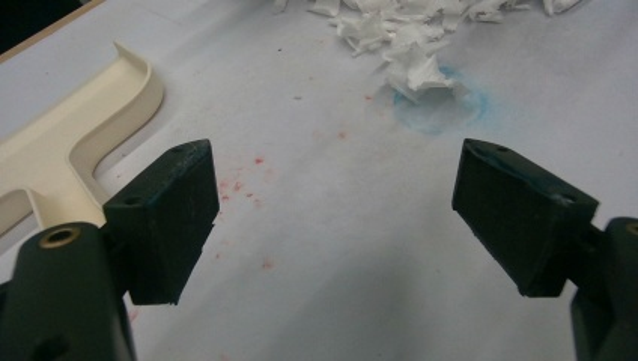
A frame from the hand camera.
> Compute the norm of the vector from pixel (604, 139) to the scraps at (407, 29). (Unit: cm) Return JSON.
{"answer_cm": 11.6}
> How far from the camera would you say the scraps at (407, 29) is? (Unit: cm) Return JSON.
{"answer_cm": 19.6}
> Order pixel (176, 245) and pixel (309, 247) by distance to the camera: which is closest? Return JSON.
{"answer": "pixel (176, 245)"}
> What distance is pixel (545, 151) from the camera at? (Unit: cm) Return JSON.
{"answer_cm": 14.0}
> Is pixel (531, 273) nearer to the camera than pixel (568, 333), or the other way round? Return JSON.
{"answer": "pixel (531, 273)"}
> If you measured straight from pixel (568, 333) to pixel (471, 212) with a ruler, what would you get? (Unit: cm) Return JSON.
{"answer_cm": 5.2}
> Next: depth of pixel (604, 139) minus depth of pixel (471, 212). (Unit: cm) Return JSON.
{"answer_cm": 4.0}
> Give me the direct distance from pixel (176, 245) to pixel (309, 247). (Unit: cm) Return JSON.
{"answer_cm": 6.9}
